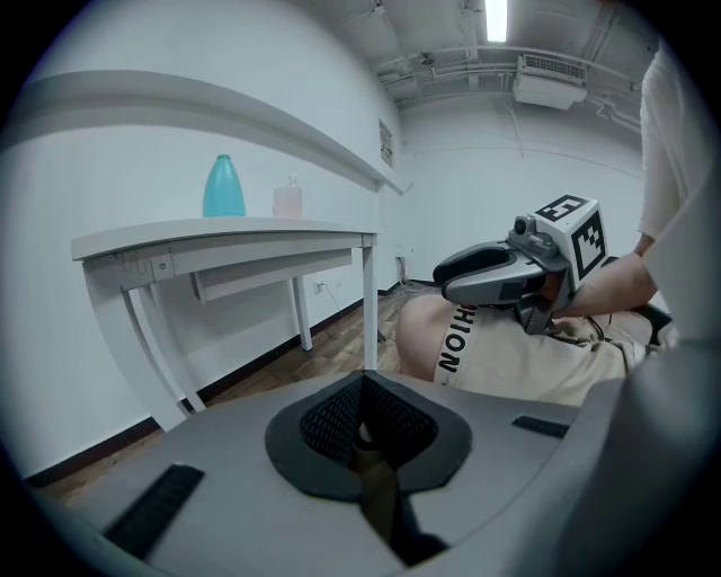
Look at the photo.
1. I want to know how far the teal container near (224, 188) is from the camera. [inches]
9.0
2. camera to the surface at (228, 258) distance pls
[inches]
9.7
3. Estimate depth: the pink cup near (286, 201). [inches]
15.4
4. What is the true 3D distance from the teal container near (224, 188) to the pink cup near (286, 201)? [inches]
6.9
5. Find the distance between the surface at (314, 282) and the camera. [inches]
50.0
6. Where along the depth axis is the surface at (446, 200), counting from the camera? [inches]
87.5
